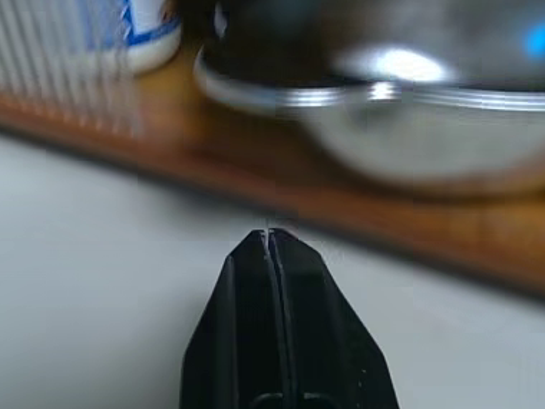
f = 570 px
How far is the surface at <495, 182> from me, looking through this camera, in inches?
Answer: Around 5.9 in
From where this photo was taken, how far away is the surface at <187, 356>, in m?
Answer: Around 0.076 m
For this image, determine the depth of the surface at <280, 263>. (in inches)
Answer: Around 3.5 in
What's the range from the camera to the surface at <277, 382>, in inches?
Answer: Around 2.7 in
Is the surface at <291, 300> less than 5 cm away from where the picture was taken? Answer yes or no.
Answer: No
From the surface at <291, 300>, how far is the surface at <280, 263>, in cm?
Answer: Around 0.9 cm
